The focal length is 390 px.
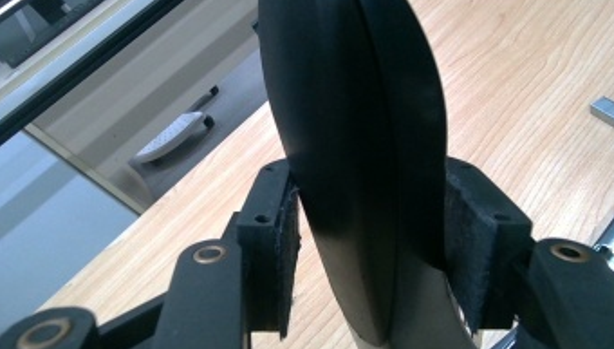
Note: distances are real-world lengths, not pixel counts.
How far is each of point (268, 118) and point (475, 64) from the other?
0.283 m

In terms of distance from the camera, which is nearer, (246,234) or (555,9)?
(246,234)

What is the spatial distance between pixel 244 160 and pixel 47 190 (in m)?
1.109

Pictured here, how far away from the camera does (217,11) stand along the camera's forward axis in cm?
145.3

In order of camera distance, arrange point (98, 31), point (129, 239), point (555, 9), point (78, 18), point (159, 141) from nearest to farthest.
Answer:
point (555, 9)
point (129, 239)
point (98, 31)
point (78, 18)
point (159, 141)

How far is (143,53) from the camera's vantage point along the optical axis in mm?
1372

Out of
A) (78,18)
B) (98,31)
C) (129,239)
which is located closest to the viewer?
(129,239)

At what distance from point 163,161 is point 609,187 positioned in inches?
78.68

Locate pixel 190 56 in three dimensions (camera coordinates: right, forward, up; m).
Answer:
(-0.434, 1.473, 0.439)

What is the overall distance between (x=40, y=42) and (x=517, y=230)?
1.710 metres

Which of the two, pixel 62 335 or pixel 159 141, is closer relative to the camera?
pixel 62 335

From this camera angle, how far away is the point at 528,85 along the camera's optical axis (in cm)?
35.8

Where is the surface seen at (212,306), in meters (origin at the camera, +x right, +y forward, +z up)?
(-0.013, 0.056, -0.019)

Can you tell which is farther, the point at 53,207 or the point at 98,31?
the point at 53,207

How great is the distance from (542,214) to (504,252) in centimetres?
24.5

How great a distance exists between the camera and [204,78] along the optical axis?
5.063 feet

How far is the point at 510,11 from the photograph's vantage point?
0.443 meters

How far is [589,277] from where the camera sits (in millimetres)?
59

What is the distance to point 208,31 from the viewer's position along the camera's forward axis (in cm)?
146.9

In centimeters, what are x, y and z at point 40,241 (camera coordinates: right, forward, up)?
(-89.7, 135.9, -22.5)

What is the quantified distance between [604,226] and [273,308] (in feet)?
0.873

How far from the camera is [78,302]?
501 mm

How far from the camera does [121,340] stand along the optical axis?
0.062 meters
